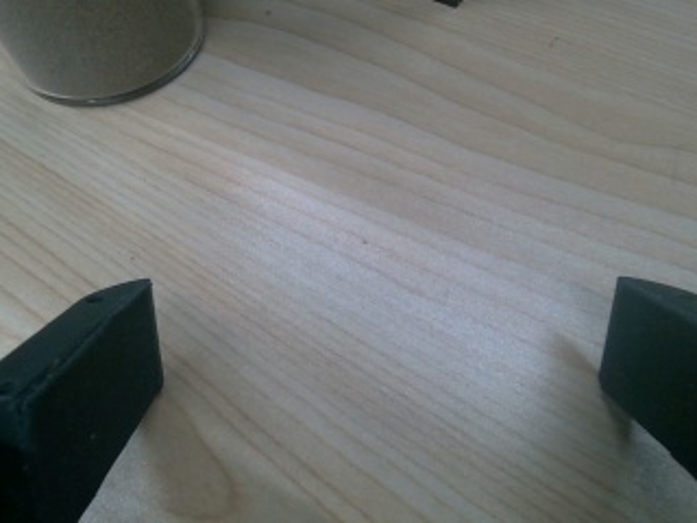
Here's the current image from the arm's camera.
**Question:** In this picture, how far from the camera is the beige-filled jar at [96, 44] (millimeters)? No need to be exact. Leave out the unit.
**Answer:** 90

**Question:** How far away does the spot at pixel [295, 64] sit from the point where this was shot (millimeters)? No need to be exact. Leave out the unit.
**Answer:** 110

**Question:** The spot at pixel [62, 157] is it farther from camera than the spot at pixel [610, 443]?
**Answer:** yep

**Question:** Please estimate how far the beige-filled jar at [96, 44] lies from the spot at pixel [62, 157]. Measure in millimeters. No need to be exact. Leave out the unit.
**Answer:** 24

**Question:** Say the depth of the spot at pixel [469, 378]. Measure in millimeters. No need to be exact. Leave out the unit.
**Answer:** 76

**Question:** How far does the spot at pixel [512, 247] lie from the point of view of this shot (millimeters)? No need to be exact. Leave out the unit.
**Answer:** 88

**Question:** What's the range from the camera to the spot at pixel [186, 125] (millimeters)? No need to be exact. Leave out the unit.
**Answer:** 100

